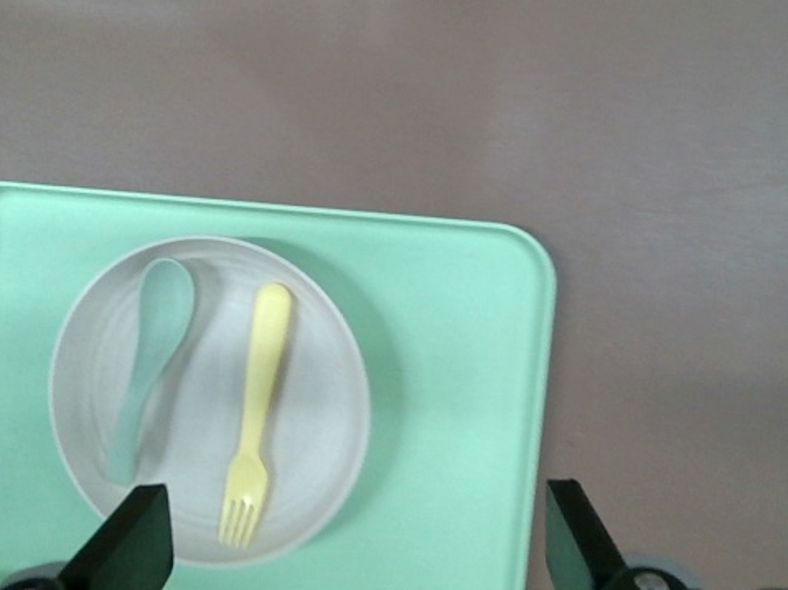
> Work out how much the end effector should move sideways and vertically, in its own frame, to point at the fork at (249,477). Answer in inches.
Left: 3.1 in; down: 3.9 in
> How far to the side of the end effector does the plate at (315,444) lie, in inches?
Left: 1.6 in
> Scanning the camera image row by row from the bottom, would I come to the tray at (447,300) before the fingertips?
No
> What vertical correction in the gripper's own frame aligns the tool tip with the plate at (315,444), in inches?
Down: 3.1 in
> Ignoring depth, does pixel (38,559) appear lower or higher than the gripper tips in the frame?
Lower
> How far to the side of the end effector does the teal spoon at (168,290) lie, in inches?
Left: 4.9 in
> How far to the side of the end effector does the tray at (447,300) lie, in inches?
Right: 1.6 in
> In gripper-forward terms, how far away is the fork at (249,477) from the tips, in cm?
21.6 cm
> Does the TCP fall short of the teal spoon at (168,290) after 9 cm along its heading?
Yes
